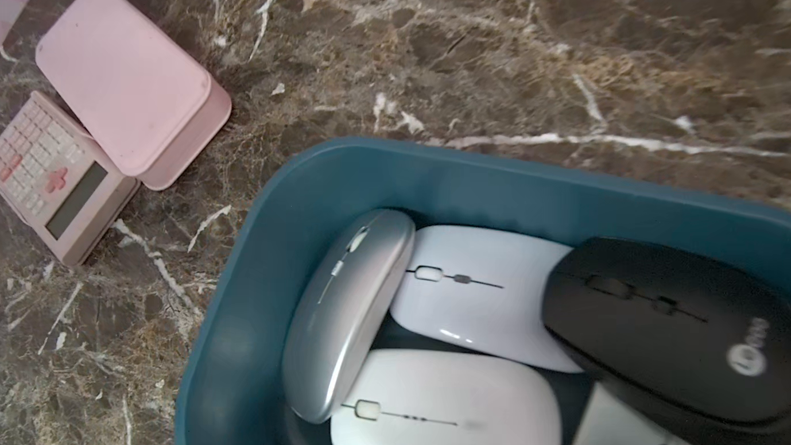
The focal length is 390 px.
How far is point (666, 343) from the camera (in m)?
0.136
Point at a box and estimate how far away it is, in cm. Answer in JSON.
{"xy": [459, 173], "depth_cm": 17.3}
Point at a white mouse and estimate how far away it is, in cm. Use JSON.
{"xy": [448, 424], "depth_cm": 16.7}
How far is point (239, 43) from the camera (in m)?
0.313
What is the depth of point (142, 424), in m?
0.245
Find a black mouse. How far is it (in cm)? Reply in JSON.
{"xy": [686, 340], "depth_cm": 13.5}
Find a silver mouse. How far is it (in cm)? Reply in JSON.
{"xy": [346, 310], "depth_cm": 19.0}
